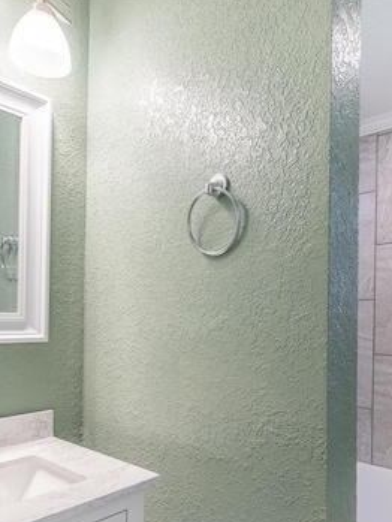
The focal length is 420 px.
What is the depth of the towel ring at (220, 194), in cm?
106.6
